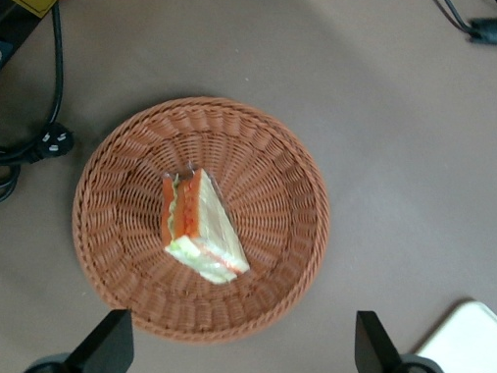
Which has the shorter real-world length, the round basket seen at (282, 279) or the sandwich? sandwich
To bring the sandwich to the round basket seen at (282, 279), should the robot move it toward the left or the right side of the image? right
